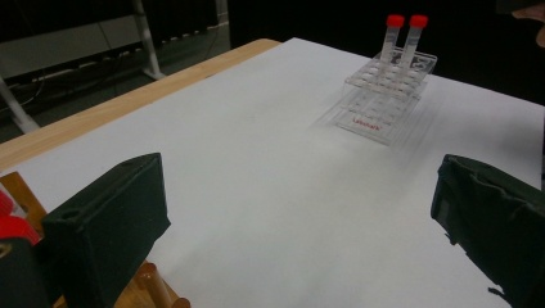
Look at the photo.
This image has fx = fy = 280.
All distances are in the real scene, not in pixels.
The spot at pixel column 40, row 213 and the spot at pixel column 22, row 230 are 8.0 cm apart.
Between the spot at pixel column 22, row 230 and the spot at pixel column 424, row 109, the one lying at greater depth is the spot at pixel column 424, row 109.
The camera sees the spot at pixel column 383, row 241 at a depth of 26.1 cm.
As the crow flies, the spot at pixel column 383, row 241 to the spot at pixel column 202, row 144 is 24.1 cm.
